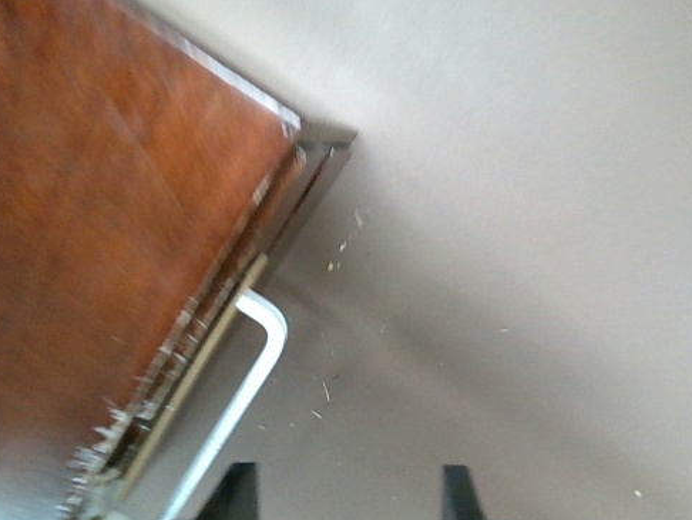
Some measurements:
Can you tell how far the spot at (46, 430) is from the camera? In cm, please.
It's about 23.8 centimeters away.
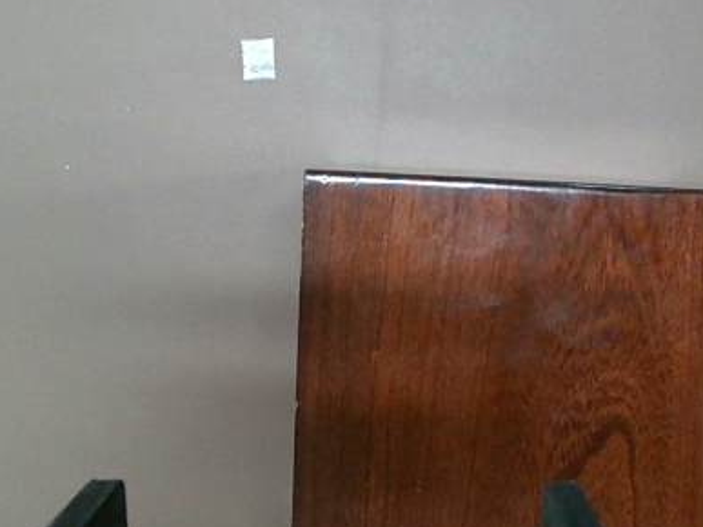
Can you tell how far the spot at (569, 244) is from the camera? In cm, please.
It's about 32.9 centimeters away.
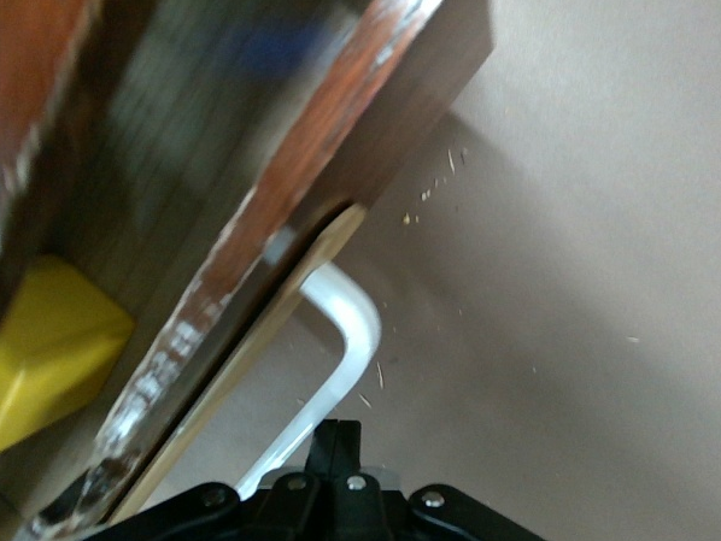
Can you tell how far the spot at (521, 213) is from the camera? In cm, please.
It's about 25.9 centimeters away.
